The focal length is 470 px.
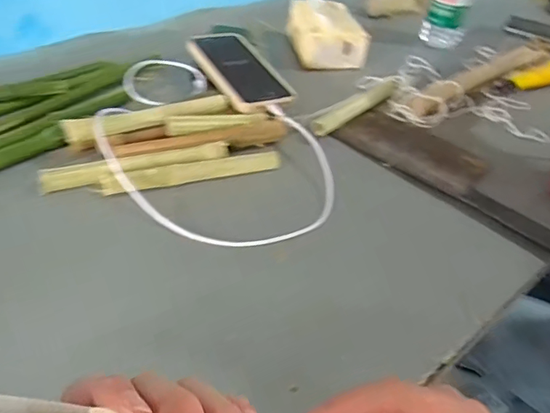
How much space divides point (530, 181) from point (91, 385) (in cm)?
51.0

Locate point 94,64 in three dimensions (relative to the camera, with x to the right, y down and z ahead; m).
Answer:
(-0.255, -0.202, 0.670)

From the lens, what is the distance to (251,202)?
484mm

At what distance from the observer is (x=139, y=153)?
489mm

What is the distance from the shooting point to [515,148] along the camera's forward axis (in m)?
0.586

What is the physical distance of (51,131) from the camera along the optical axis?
0.501 m

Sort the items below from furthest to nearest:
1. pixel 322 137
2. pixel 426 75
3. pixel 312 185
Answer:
pixel 426 75, pixel 322 137, pixel 312 185

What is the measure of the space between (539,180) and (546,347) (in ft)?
1.072

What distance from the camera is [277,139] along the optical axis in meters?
0.545

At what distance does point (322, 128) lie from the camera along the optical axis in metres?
0.555

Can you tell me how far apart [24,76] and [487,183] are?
61.0 centimetres

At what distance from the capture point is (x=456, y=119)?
62.6 centimetres

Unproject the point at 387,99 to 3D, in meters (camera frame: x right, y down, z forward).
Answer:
(0.157, -0.150, 0.654)

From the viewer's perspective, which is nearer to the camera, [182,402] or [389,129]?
[182,402]

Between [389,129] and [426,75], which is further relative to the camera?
[426,75]

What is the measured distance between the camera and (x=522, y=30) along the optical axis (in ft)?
2.991

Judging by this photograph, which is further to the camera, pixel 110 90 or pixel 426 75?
pixel 426 75

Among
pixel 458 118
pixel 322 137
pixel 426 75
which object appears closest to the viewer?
pixel 322 137

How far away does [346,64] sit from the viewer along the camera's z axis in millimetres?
706

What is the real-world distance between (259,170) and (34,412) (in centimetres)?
35.6

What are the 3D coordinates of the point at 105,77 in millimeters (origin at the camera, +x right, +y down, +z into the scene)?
(-212, -162, 592)

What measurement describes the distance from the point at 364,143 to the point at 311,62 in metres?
0.205

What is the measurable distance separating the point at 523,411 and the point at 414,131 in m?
0.518
